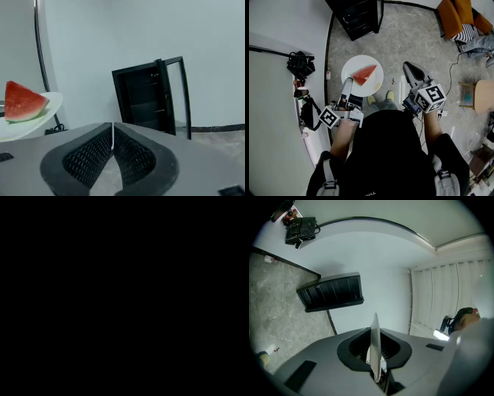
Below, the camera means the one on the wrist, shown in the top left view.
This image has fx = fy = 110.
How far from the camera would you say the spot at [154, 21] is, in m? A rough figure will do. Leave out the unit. 1.14
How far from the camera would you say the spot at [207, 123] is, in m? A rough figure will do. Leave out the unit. 1.29
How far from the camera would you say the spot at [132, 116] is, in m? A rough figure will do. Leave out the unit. 1.13
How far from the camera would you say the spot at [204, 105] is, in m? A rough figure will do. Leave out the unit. 1.23
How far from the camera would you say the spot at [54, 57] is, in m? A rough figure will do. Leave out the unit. 0.80
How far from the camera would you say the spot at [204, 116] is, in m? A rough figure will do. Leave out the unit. 1.29
